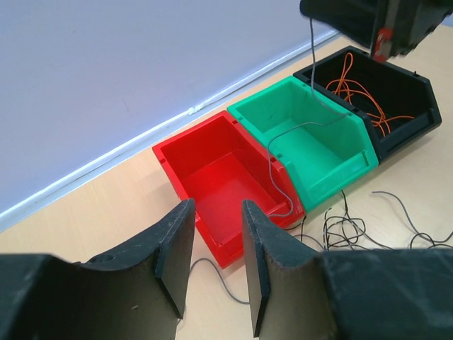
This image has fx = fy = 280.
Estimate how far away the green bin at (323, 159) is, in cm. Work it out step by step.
True size ~ 18.0 cm
Opposite edges: (272, 85), (349, 184)
Size in the image = sqrt((349 - 272)**2 + (184 - 85)**2) = 125 px
Distance from the camera = focal length * true size / size in the image = 280 * 18.0 / 125 = 40.3 cm
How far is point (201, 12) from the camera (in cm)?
45.0
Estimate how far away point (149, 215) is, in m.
0.404
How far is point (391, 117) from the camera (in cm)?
43.0
